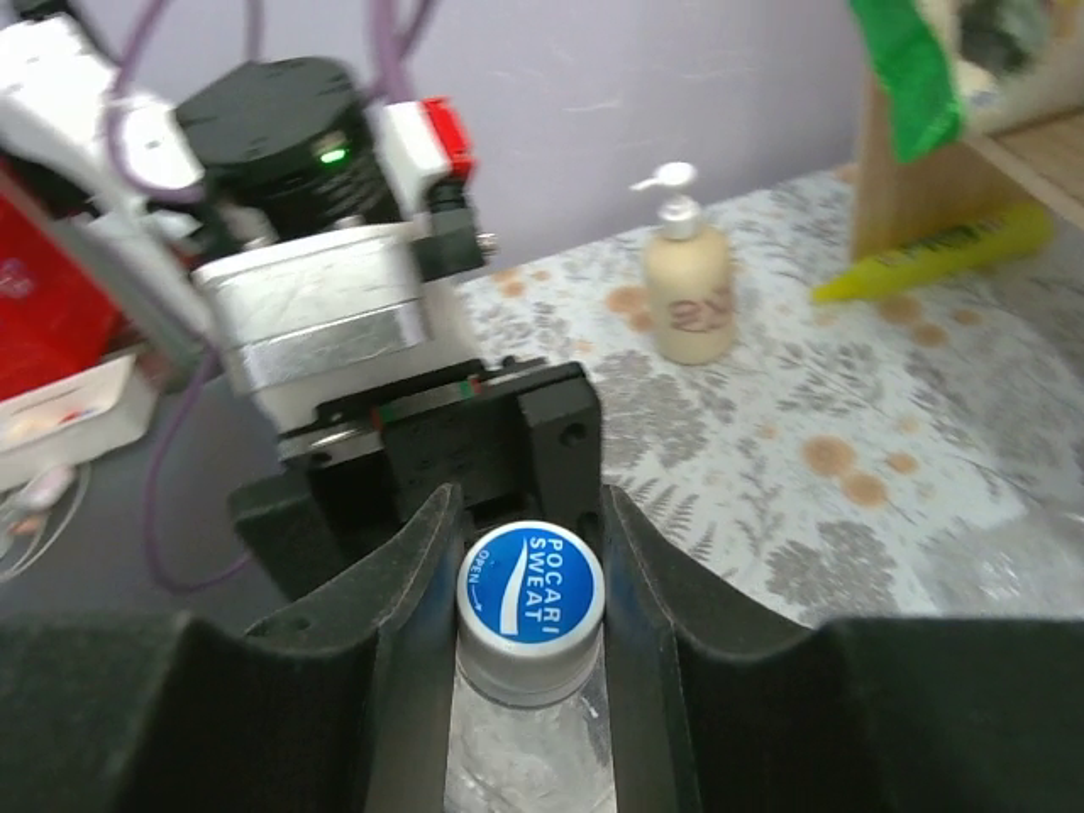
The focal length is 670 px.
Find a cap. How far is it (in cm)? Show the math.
Pixel: (532, 591)
Edge pixels: (530, 522), (530, 707)
Apparent size = 707 - 522 = 185 px
Real size ≈ 3.5 cm
Depth = focal length · real size / apparent size = 670 · 3.5 / 185 = 12.7 cm
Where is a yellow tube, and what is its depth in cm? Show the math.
Pixel: (1006, 236)
Edge pixels: (925, 239), (939, 279)
Apparent size = √((939 - 925)² + (279 - 239)²) = 42 px
Real size ≈ 3.9 cm
Depth = focal length · real size / apparent size = 670 · 3.9 / 42 = 62.2 cm
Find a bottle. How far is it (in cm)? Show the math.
Pixel: (686, 254)
Edge pixels: (643, 269), (729, 257)
Apparent size = √((729 - 643)² + (269 - 257)²) = 87 px
Real size ≈ 7.2 cm
Depth = focal length · real size / apparent size = 670 · 7.2 / 87 = 55.4 cm
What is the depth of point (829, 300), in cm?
64.0
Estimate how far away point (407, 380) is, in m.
0.187
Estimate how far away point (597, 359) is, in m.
0.678
